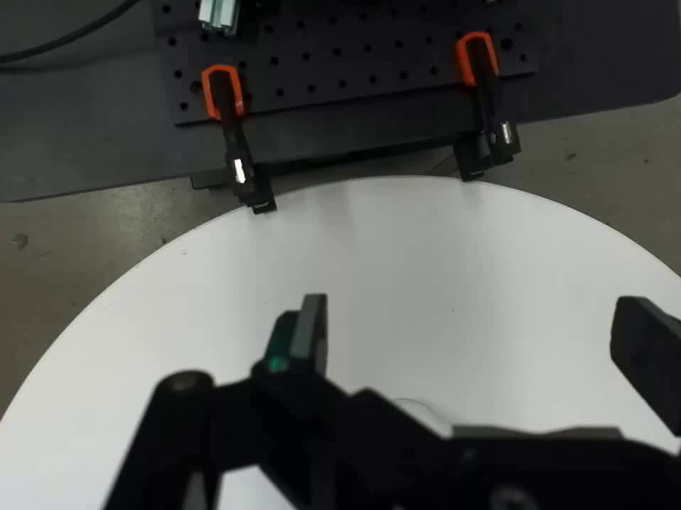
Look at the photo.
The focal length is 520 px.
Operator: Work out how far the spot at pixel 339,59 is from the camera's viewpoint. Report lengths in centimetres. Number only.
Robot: 42.2
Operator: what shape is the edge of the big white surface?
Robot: it's curved, like part of a circle.
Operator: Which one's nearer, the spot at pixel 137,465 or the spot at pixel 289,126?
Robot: spot at pixel 137,465
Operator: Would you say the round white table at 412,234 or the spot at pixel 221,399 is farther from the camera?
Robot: round white table at 412,234
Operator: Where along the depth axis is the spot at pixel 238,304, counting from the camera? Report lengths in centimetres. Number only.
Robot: 53.4
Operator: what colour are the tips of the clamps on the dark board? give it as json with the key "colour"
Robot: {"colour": "orange"}
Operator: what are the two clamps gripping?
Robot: they're gripping the edge of the dark board with holes in it and the dark table under it.
